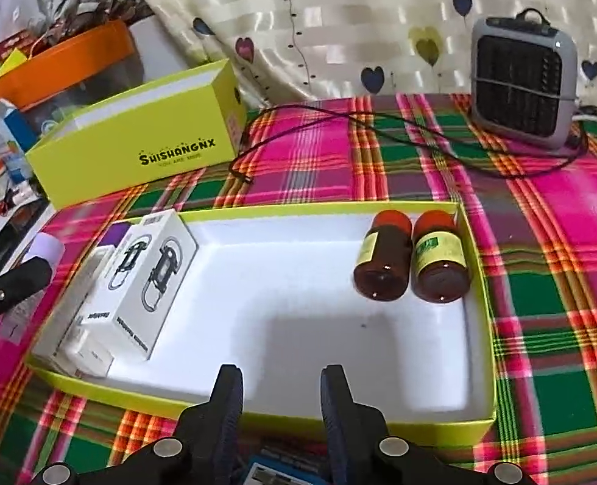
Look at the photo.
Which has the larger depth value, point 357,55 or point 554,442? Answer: Point 357,55 is the farther one.
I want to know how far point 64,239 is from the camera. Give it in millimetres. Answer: The camera is 377 millimetres from point 64,239.
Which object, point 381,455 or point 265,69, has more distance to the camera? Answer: Looks like point 265,69.
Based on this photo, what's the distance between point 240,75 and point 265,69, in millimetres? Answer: I get 63 millimetres.
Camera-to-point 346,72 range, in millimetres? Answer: It's roughly 546 millimetres from the lens.
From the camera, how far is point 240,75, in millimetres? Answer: It's roughly 576 millimetres from the lens.
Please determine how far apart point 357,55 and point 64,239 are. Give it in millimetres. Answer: They're about 489 millimetres apart.
